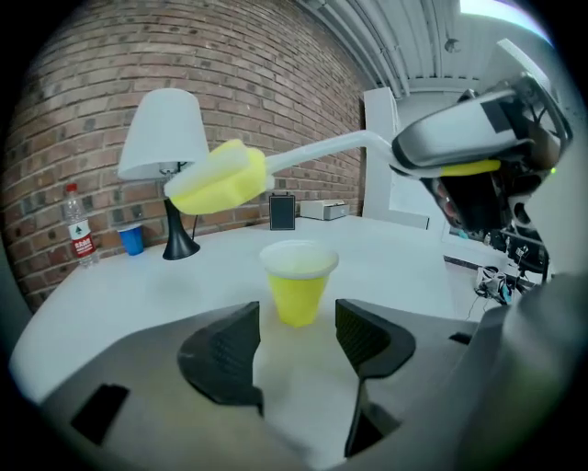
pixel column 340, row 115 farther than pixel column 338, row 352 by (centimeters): 72
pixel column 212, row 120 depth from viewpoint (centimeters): 35
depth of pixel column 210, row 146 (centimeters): 38
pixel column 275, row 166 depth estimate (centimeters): 9
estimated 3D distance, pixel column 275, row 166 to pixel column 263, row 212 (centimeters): 51
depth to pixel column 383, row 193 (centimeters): 109
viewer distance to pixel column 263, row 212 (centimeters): 59
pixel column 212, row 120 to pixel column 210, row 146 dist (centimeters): 10
